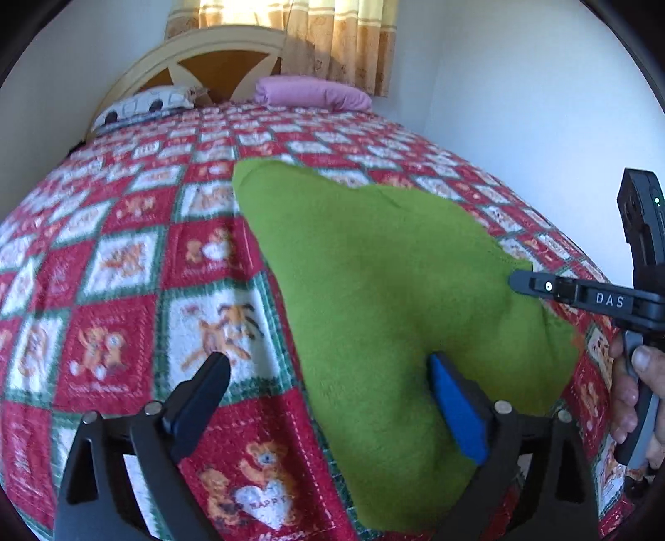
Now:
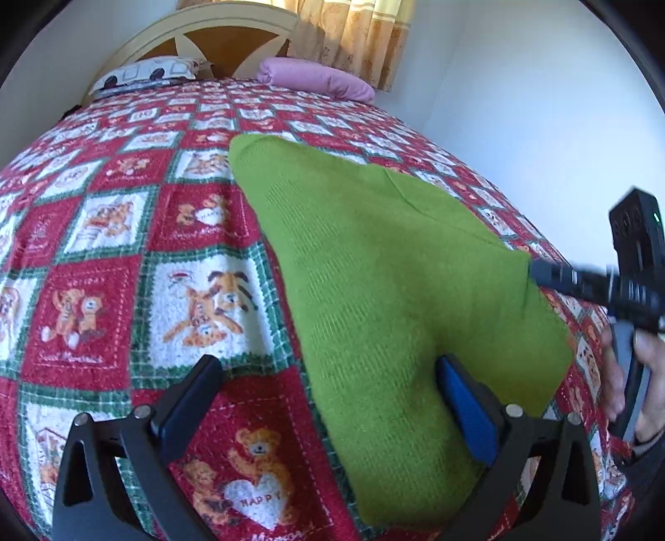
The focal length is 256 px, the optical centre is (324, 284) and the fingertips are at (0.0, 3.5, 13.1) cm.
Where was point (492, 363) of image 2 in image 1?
[490, 370]
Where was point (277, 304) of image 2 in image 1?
[280, 331]
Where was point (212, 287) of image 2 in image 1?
[222, 320]
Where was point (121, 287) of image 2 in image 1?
[141, 324]
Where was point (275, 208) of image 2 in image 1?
[277, 236]
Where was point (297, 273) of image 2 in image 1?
[298, 298]
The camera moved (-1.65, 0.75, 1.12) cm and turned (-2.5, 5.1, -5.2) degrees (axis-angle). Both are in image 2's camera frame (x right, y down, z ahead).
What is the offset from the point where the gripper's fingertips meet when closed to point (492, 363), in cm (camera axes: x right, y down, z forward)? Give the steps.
In image 1: (490, 370)
Lens distortion: too large to triangulate
Depth ≈ 12.0 cm
Right of the camera ≈ 9.8 cm
Down from the camera ≈ 4.6 cm
Offset = (right, down, depth) − fingertips = (9.8, 4.6, 12.0) − (0.0, 3.5, 13.1) = (9.8, 1.1, -1.1) cm
Between the fingers? no
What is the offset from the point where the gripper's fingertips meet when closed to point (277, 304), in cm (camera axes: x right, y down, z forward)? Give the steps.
In image 1: (280, 331)
Lens distortion: small
With the camera's turn undone = (280, 331) rotated by (2.5, -5.1, 5.2) degrees = (253, 315)
Shift in x = 253 − 277 = -24 px
Pixels from centre = 253 − 324 = -71 px
Depth = (focal length × move right − pixels from centre × move ahead) / shift = (256 × (-1.65) − (-71) × 1.12) / (-24) = (-422.4 − (-79.52)) / (-24) = -342.88 / (-24) = 14.3 cm
Right of the camera = (x − centre x) × depth / focal length = (277 − 324) × 14.3 / 256 = -2.6 cm
Down from the camera = (y − centre y) × depth / focal length = (304 − 284) × 14.3 / 256 = 1.1 cm
Offset = (right, down, depth) − fingertips = (-2.6, 1.1, 14.3) − (0.0, 3.5, 13.1) = (-2.6, -2.4, 1.2) cm
Between the fingers? no
